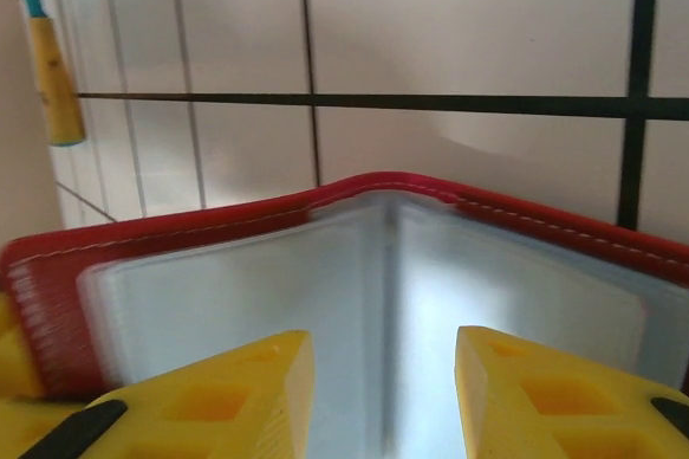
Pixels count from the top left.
(1) How much farther forward along the gripper's pointing direction is the pale pockets at (258,295) than the fingertips? Answer in a sentence.
Solution: The forward distance from the fingertips along the gripper's pointing direction to the pale pockets at (258,295) is 0.017 meters.
(2) Would a move to the left bring the gripper in line with the pale pockets at (258,295)? (Y/N)
Solution: Y
